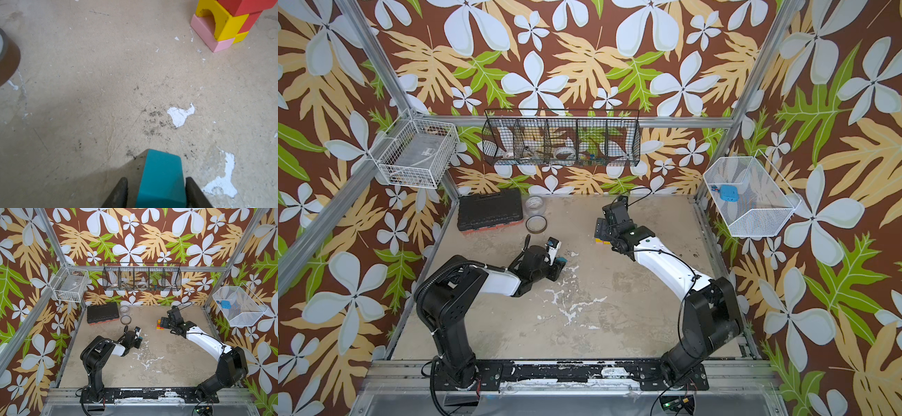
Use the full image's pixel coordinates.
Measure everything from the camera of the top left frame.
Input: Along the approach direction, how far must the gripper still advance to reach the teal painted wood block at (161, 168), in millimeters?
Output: 7 millimeters along the approach axis.
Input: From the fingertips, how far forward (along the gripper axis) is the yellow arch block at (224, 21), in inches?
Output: Something like 4.3 inches.
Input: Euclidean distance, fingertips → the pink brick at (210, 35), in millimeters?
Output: The fingertips are 179 millimeters from the pink brick at (210, 35).
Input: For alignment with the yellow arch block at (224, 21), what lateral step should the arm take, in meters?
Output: 0.078 meters right or so.
